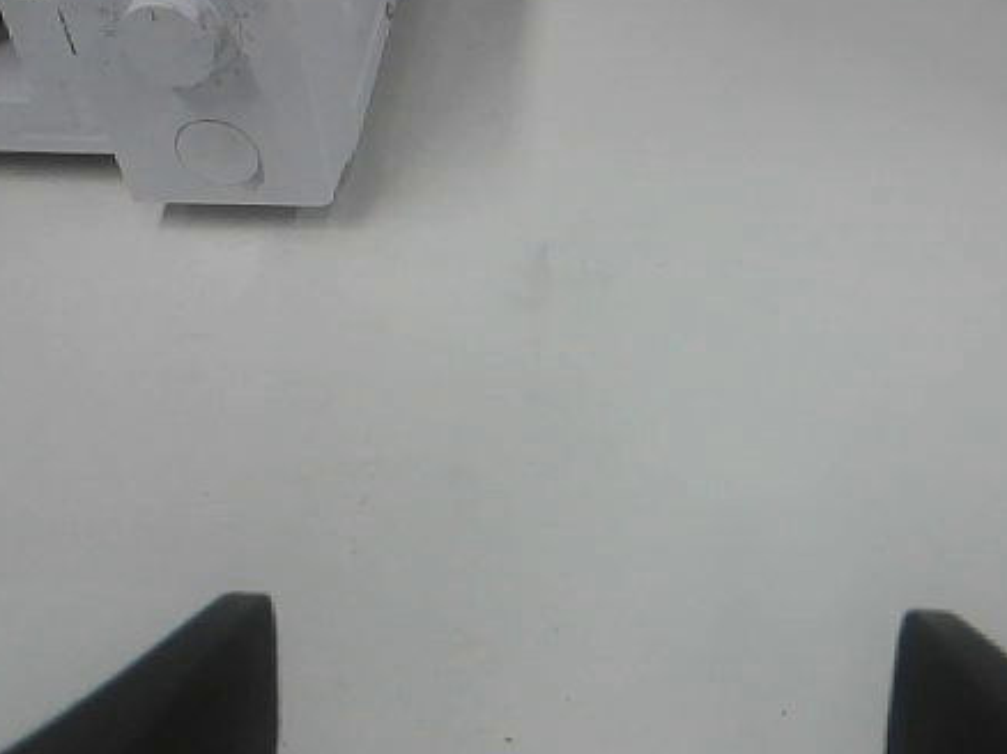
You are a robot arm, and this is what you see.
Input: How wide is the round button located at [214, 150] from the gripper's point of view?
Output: 35 millimetres wide.
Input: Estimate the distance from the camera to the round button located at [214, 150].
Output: 501 millimetres or so.
